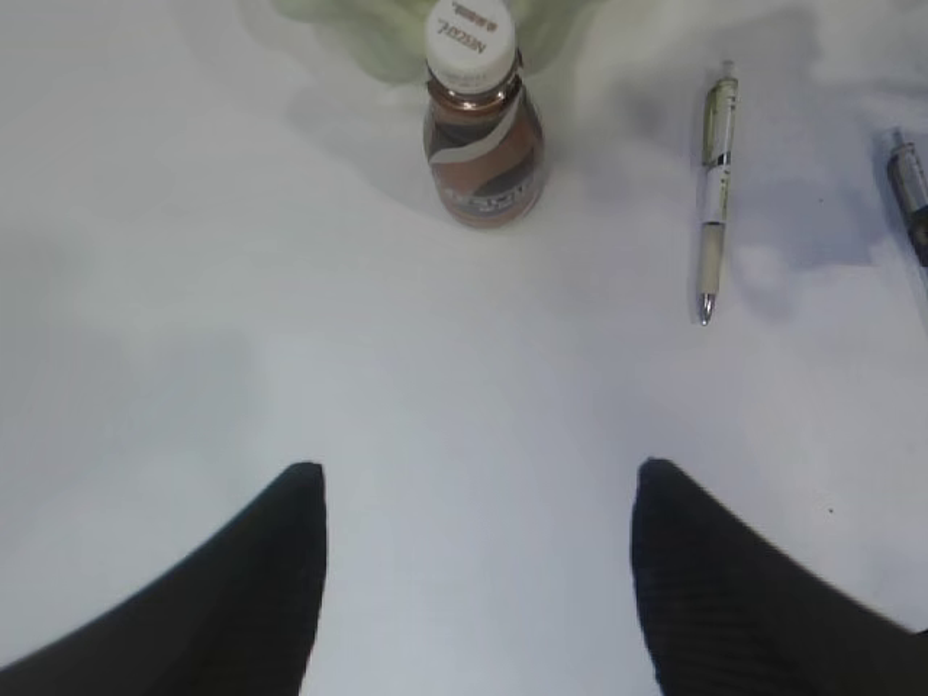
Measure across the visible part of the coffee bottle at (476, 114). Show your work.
Actual size ≈ 4.9 cm
Endpoints: (425, 114), (537, 114)
Apparent size = 537 − 425 = 112 px
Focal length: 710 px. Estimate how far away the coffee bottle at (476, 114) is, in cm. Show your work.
Depth = focal length × actual size / apparent size = 710 × 4.9 / 112 = 31.1 cm
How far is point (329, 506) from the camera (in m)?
0.386
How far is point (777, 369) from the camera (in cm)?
38.0
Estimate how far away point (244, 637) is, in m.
0.083
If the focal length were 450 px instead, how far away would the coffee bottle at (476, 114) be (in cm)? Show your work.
Depth = focal length × actual size / apparent size = 450 × 4.9 / 112 = 19.7 cm
